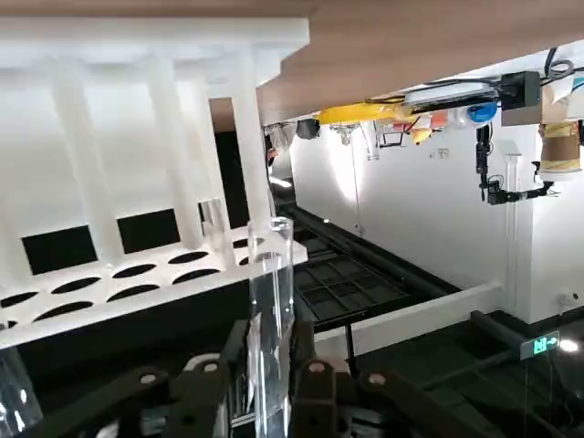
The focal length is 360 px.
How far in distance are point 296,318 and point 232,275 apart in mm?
34

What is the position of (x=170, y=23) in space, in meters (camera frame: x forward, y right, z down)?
(0.103, -0.036, -0.059)

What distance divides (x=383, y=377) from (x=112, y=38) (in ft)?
0.404

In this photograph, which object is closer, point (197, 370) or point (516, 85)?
point (197, 370)

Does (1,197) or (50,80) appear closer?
(50,80)

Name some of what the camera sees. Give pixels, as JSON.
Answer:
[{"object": "clear test tube", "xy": [272, 310]}]

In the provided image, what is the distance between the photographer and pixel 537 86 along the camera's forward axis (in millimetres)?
542

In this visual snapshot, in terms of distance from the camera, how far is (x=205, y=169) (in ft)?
0.551

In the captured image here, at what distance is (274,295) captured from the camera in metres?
0.135

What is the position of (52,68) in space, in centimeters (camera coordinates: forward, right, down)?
(10.9, -7.5, -4.8)

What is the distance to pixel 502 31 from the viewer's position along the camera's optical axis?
18.4cm

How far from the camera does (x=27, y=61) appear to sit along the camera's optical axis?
0.104 meters

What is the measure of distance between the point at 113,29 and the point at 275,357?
0.122m

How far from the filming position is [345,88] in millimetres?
361

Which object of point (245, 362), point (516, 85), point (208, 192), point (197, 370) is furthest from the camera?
point (516, 85)

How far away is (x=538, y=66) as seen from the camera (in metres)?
0.492

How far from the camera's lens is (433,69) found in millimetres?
300

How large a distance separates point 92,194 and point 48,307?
2.50 inches
